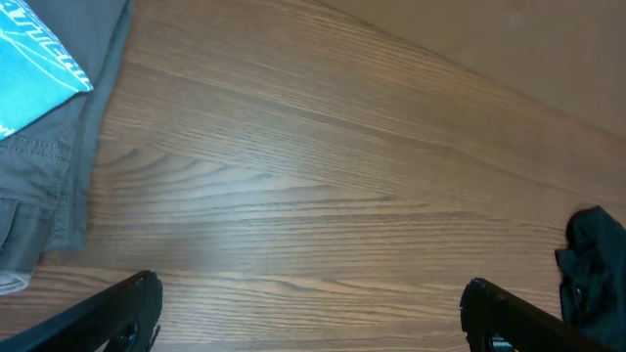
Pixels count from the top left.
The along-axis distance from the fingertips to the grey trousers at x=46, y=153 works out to 0.145 m.
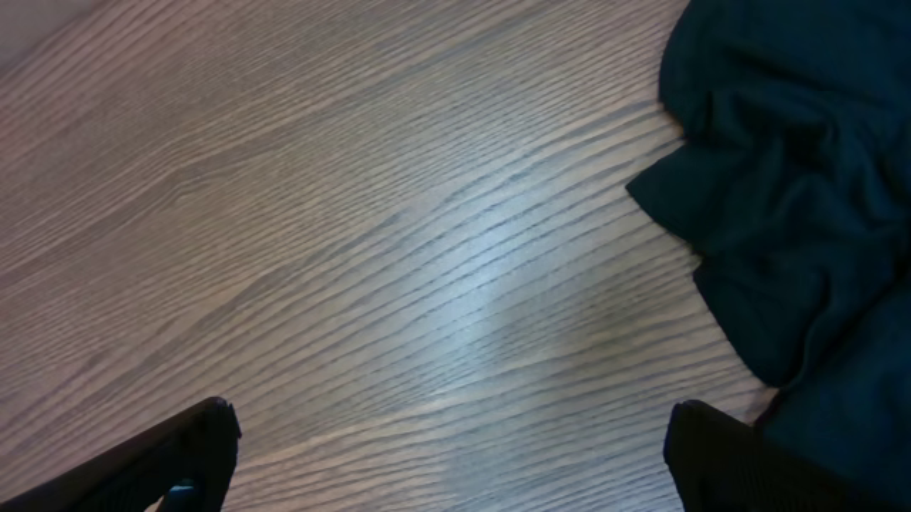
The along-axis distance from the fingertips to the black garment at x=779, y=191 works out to 0.166 m.
